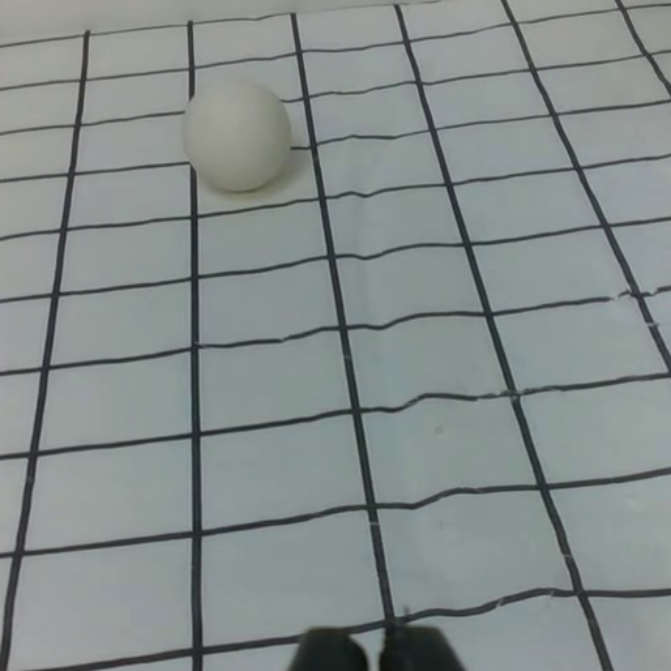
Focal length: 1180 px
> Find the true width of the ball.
3.9 cm
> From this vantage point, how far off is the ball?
42.3 cm
